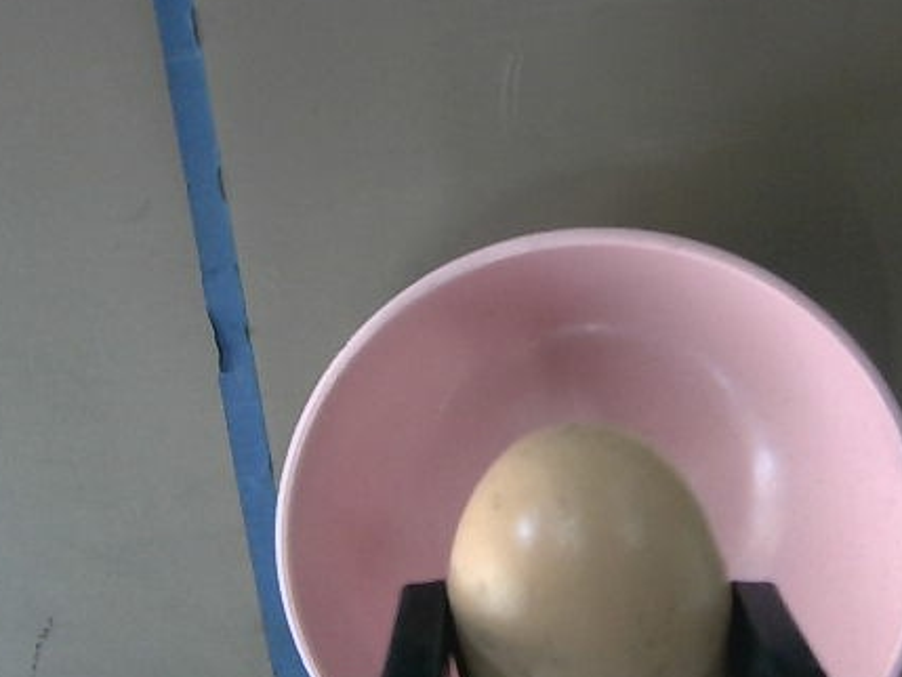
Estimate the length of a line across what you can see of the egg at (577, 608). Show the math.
Actual size ≈ 4.0 cm
Edges: (453, 608), (728, 608)
Size in pixels = 728 - 453 = 275 px
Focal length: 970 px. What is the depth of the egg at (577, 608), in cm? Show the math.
Distance from the camera = focal length × actual size / size in pixels = 970 × 4.0 / 275 = 14.1 cm
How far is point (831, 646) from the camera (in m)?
0.215
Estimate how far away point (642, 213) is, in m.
0.244
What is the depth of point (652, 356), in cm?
23.5
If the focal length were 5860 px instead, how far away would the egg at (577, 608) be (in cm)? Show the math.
Distance from the camera = focal length × actual size / size in pixels = 5860 × 4.0 / 275 = 85.2 cm
